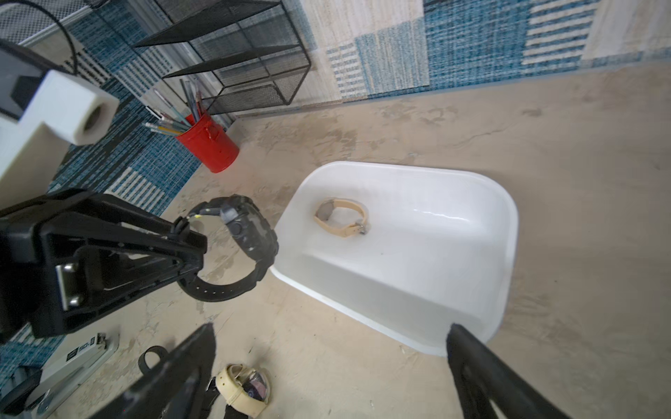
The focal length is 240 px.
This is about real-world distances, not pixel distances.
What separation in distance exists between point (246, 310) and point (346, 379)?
0.169 m

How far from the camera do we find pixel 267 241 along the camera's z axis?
0.595 feet

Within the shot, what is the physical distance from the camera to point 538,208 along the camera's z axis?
257mm

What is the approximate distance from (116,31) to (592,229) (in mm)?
931

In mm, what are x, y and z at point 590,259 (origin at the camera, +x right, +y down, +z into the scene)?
(239, 45, 216)

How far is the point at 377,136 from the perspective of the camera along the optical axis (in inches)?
17.07

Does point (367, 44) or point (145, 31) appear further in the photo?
point (145, 31)

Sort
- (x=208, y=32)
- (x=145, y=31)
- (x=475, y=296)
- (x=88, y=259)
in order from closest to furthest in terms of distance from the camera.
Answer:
(x=88, y=259) < (x=475, y=296) < (x=208, y=32) < (x=145, y=31)

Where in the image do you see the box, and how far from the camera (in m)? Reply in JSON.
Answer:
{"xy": [418, 261], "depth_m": 0.277}

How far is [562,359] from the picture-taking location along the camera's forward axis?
190 millimetres

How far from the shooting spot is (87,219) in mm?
141

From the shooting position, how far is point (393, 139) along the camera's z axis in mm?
412

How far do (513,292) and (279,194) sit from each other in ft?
1.219

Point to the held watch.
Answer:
(236, 247)

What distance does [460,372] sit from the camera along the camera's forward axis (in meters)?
0.087

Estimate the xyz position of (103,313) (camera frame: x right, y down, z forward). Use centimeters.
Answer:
(-14.4, 6.2, 14.8)

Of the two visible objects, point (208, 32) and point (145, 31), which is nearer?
point (208, 32)

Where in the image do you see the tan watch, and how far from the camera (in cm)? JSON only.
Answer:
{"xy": [341, 217], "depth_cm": 35.5}

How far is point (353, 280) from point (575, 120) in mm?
337

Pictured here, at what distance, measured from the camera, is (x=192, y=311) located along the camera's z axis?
0.380 metres
